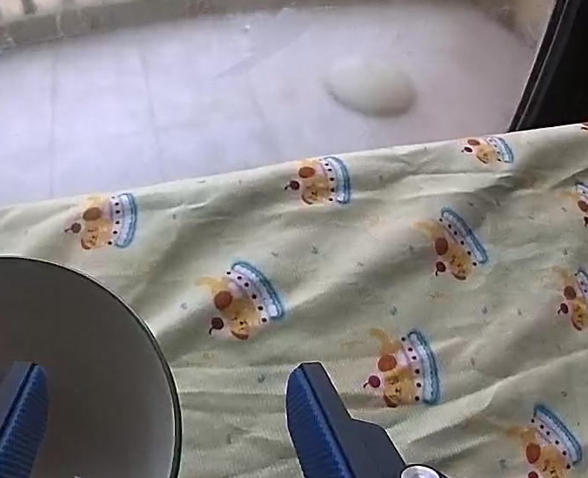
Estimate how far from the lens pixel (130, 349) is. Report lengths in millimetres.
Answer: Approximately 156 millimetres.
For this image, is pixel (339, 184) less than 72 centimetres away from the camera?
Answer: yes
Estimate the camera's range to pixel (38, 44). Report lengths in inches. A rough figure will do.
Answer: Estimated at 15 inches.
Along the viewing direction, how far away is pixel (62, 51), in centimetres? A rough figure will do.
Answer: Around 40 centimetres.
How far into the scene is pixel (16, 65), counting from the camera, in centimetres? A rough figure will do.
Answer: It's roughly 39 centimetres from the lens.
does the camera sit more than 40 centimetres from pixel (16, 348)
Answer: no
